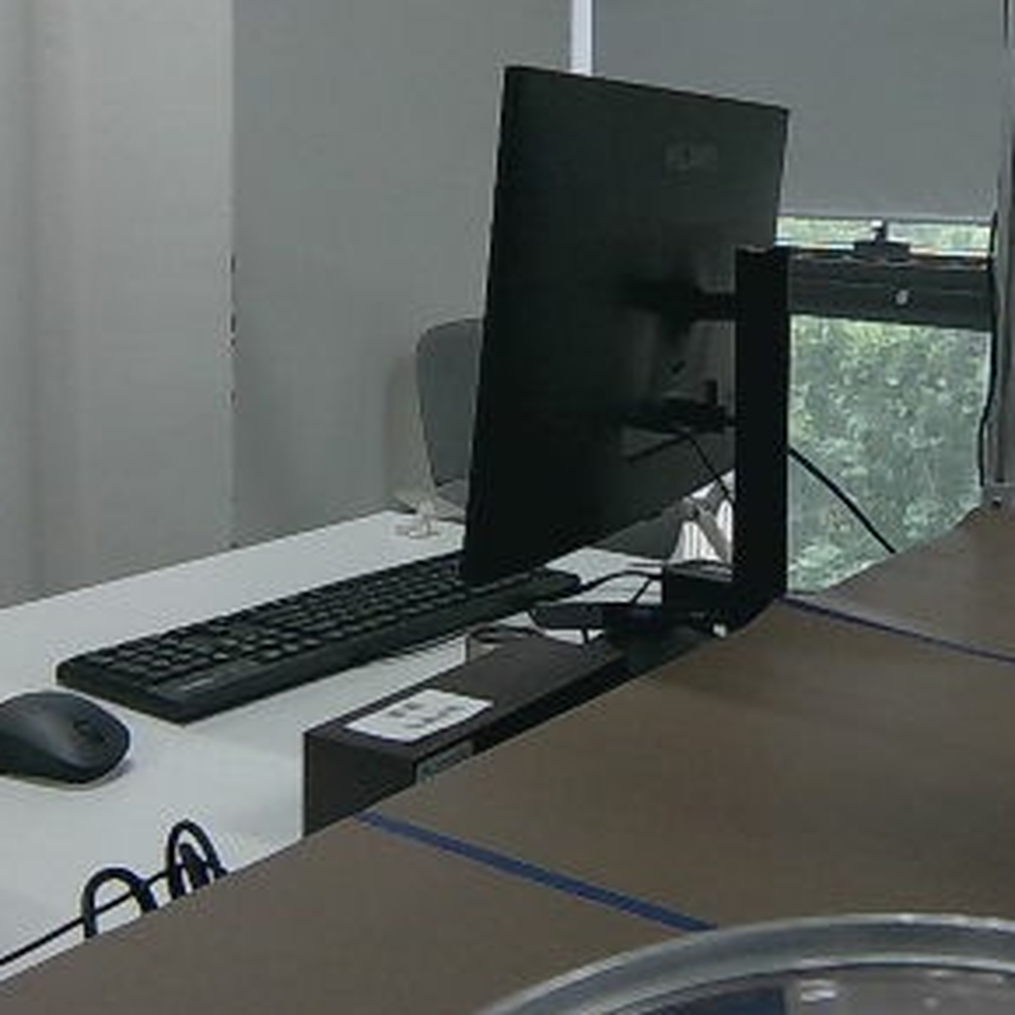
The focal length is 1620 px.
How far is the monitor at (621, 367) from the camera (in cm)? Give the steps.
Actual span ≈ 31.6 cm
Edges: (607, 538), (646, 85)
Span in the image = sqrt((646 - 607)^2 + (538 - 85)^2) = 455 px
Depth = focal length * actual span / span in the image = 1620 * 31.6 / 455 = 112.5 cm
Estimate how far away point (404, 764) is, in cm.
89.2
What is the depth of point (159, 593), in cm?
142.2
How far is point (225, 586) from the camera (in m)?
1.457
